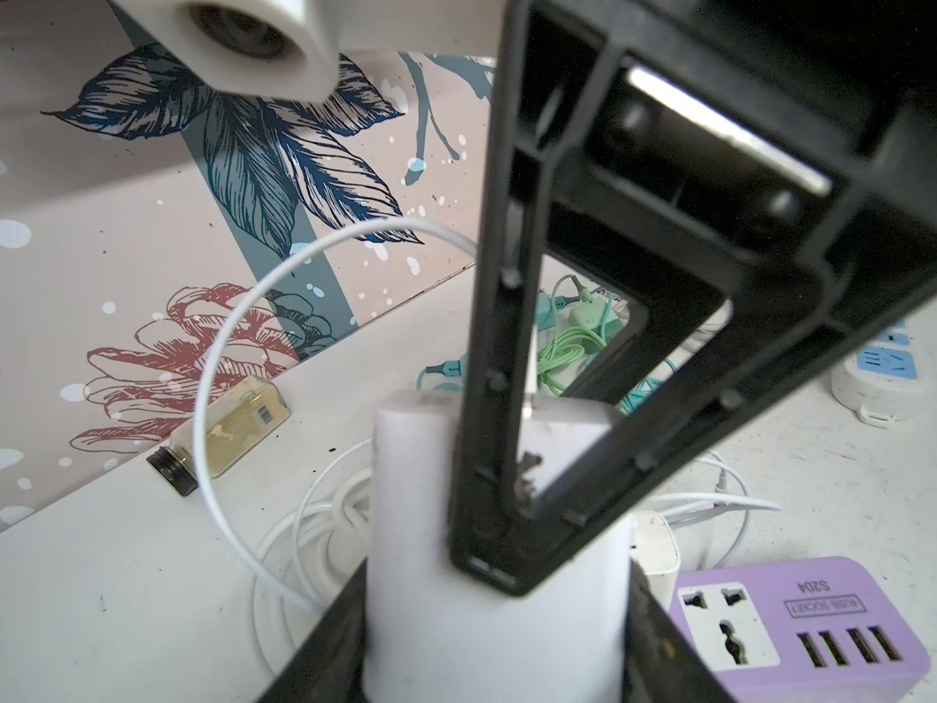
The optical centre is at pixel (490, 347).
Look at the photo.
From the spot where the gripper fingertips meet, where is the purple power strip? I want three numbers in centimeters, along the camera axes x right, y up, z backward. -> 15.7, -7.8, -8.5
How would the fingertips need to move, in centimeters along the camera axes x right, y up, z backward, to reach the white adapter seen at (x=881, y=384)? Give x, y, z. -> 28.7, 2.2, -19.4
